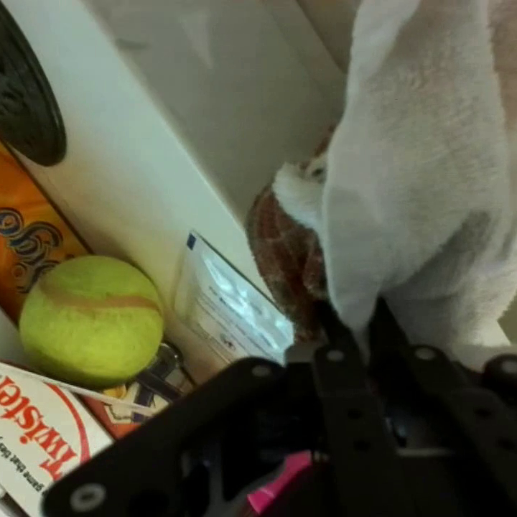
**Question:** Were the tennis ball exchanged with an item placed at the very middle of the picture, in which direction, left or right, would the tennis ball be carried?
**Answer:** Right

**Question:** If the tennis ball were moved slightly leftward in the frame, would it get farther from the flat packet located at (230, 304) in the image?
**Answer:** Yes

